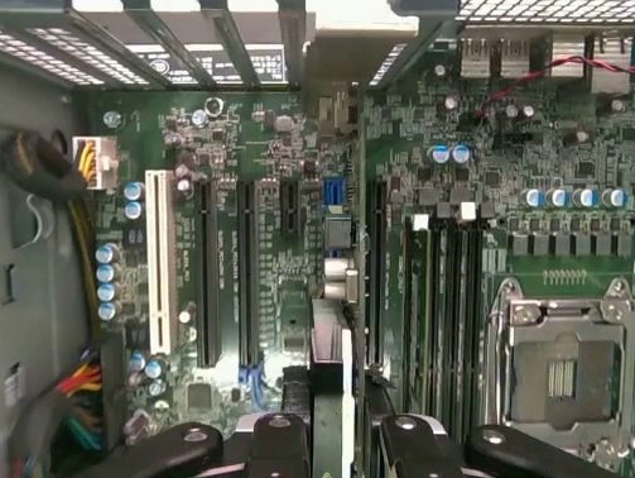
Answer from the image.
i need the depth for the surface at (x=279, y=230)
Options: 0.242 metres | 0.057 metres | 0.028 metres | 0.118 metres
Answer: 0.242 metres
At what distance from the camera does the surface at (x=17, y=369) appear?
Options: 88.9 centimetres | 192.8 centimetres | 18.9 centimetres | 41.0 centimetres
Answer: 18.9 centimetres
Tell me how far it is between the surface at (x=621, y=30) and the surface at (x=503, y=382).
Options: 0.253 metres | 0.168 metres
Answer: 0.168 metres
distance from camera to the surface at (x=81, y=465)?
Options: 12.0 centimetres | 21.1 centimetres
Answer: 21.1 centimetres
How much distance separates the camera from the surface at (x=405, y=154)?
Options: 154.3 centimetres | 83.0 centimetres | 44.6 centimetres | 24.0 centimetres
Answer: 24.0 centimetres
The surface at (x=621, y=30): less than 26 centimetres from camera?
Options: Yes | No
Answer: Yes
